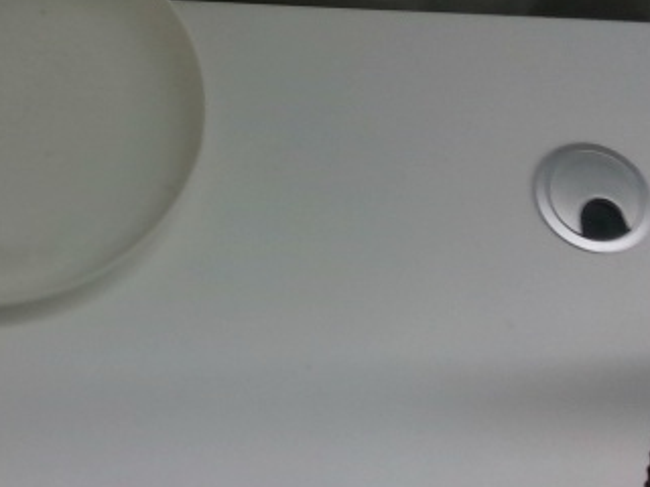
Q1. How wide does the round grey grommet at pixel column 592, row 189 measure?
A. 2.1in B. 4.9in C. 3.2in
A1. A

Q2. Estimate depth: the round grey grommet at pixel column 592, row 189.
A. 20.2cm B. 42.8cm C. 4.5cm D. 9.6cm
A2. B

